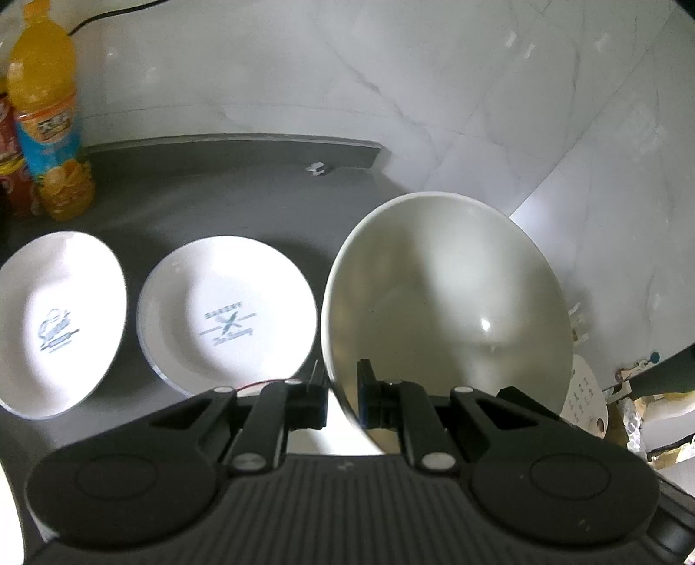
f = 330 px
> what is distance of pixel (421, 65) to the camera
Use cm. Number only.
36.9
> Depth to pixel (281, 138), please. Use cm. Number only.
41.4
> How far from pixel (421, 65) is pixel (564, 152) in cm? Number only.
51.0
